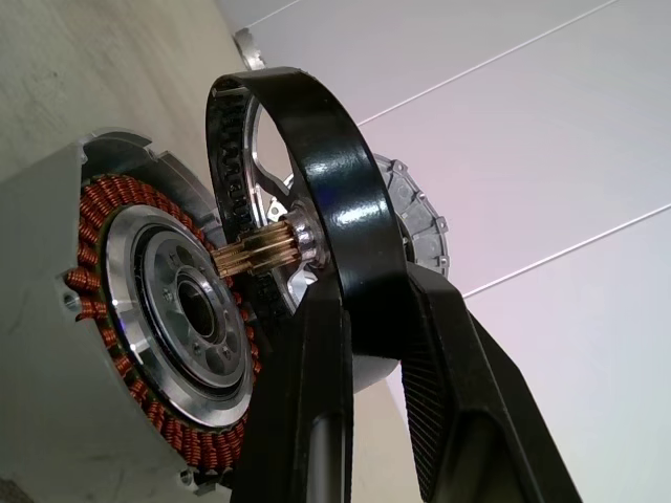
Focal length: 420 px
The motor housing at x=158, y=315 is less than 200 mm from camera, true? Write 1 for yes and 0 for no.
1
Could you estimate how far the surface at x=253, y=198 is from the camera? Use mm. Leave out the unit.
164
Does the surface at x=223, y=380 sit beyond the 200 mm mark from the camera? Write 1 for yes and 0 for no.
0
